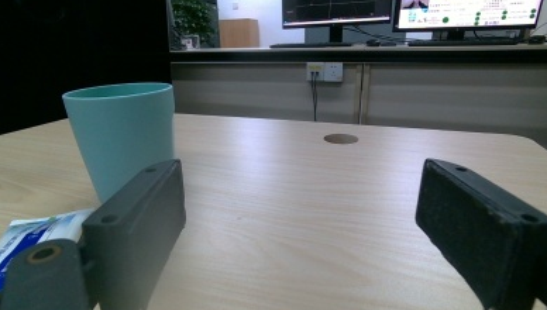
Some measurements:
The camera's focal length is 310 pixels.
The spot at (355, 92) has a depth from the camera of 1420 mm.
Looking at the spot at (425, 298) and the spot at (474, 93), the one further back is the spot at (474, 93).
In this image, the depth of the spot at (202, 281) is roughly 186 mm.
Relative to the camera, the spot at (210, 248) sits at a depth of 215 mm.
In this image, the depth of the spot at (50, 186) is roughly 320 mm.
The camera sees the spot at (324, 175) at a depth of 324 mm.
